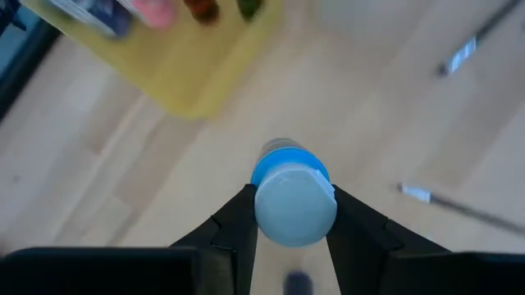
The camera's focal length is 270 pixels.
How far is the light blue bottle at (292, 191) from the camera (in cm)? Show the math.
True span ≈ 2.6 cm
Endpoints: (254, 197), (332, 186)
Span in the image = √((332 - 254)² + (197 - 186)²) = 79 px
Depth = focal length × true span / span in the image = 270 × 2.6 / 79 = 8.9 cm
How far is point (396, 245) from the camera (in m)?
0.060
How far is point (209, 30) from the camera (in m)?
0.334
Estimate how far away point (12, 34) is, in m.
0.350
